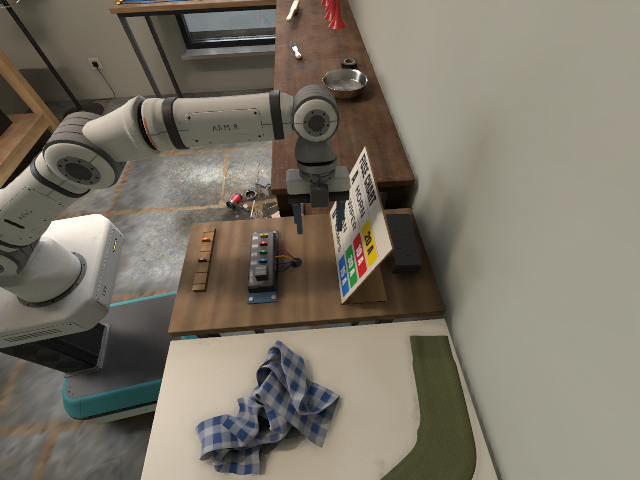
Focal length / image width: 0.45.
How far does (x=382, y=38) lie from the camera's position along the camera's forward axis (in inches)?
40.22

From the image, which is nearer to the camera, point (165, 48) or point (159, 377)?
point (159, 377)

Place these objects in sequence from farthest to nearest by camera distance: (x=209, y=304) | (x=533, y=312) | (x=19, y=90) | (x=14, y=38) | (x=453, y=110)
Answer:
1. (x=14, y=38)
2. (x=19, y=90)
3. (x=209, y=304)
4. (x=453, y=110)
5. (x=533, y=312)

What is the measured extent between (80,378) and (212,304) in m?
0.855

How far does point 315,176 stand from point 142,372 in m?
1.071

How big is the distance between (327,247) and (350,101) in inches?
21.53

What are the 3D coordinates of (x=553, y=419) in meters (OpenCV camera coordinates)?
(0.297, 0.228, 0.381)

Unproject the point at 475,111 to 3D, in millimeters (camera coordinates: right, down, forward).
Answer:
(261, -216, 503)

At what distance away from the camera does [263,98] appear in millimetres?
432

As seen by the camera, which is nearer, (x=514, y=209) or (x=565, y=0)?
(x=565, y=0)

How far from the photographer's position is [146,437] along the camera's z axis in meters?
1.220

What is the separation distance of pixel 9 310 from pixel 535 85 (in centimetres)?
115.3

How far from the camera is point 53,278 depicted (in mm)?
726

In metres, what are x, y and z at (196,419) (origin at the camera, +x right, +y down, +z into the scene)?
(-0.230, 0.334, 0.559)

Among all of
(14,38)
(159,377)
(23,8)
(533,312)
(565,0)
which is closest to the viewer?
(565,0)

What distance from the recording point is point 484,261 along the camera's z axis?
509mm

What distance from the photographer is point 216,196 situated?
6.596 feet

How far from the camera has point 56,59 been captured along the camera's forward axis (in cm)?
250.4

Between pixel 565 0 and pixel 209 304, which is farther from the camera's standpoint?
pixel 209 304

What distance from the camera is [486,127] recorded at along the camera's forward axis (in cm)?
47.6

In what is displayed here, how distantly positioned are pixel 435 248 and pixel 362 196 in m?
0.230

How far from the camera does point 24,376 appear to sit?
4.491ft

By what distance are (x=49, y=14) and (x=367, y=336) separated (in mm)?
3291
